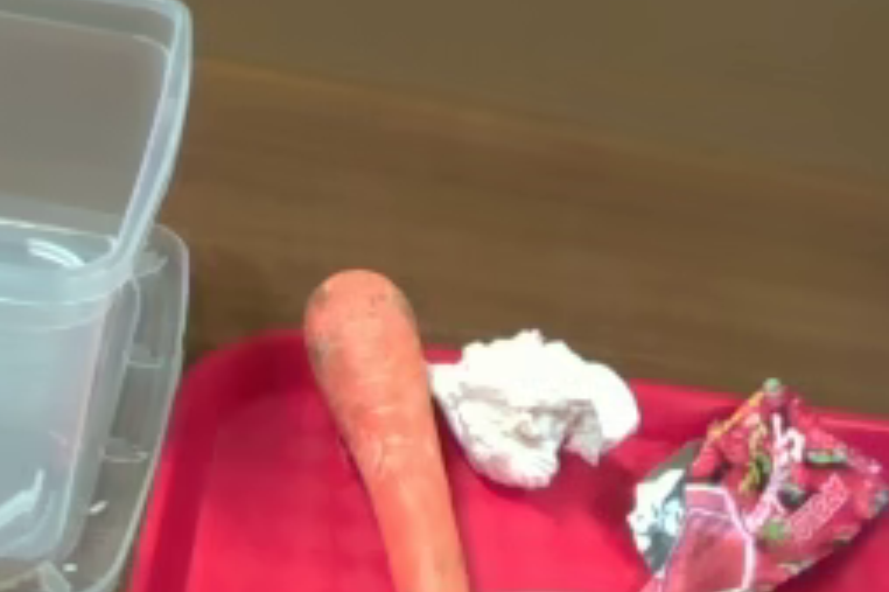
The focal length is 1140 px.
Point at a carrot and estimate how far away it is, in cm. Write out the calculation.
Position in the image: (365, 352)
Endpoints: (351, 450), (436, 429)
Span in the image = √((436 - 351)² + (450 - 429)²) = 88 px
Actual span ≈ 2.6 cm
Distance from the camera = focal length × actual span / span in the image = 1140 × 2.6 / 88 = 33.7 cm
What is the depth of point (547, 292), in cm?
48.1
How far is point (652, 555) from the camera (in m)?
0.346
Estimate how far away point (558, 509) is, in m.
0.360
